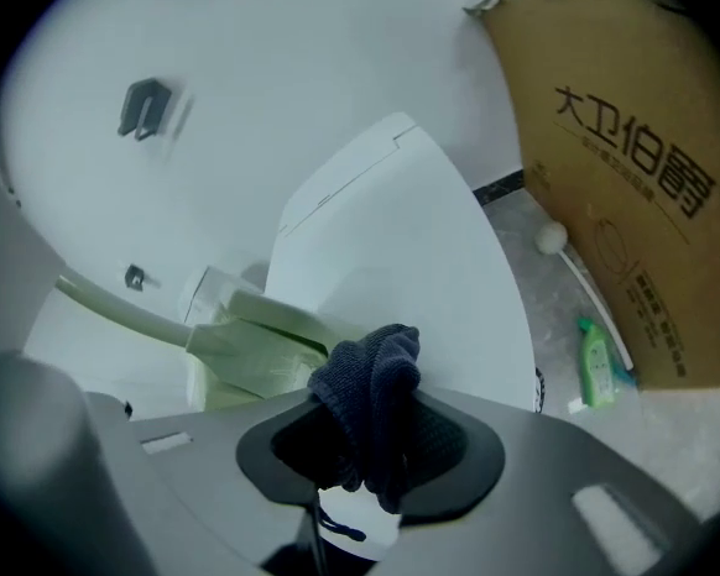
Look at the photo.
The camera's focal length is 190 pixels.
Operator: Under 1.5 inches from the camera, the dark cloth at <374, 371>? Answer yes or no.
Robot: No.
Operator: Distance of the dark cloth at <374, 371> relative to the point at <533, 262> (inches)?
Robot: Measured in 3D, the distance from the point at <533, 262> to the dark cloth at <374, 371> is 28.0 inches.
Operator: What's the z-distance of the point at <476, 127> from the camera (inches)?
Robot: The point at <476, 127> is at a depth of 16.5 inches.
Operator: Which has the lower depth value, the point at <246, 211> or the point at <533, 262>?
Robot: Between the point at <246, 211> and the point at <533, 262>, the one that comes first in depth is the point at <533, 262>.
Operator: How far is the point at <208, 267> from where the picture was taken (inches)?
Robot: Looking through the camera, the point at <208, 267> is about 26.6 inches away.
